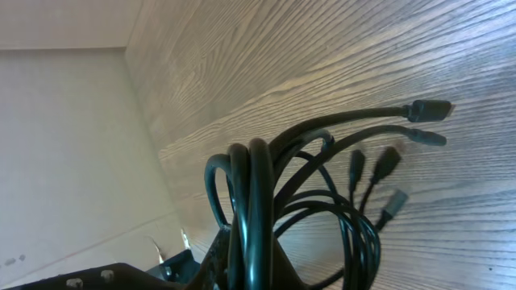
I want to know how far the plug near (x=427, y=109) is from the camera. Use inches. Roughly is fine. about 10 in
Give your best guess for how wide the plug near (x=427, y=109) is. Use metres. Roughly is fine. about 0.02 m
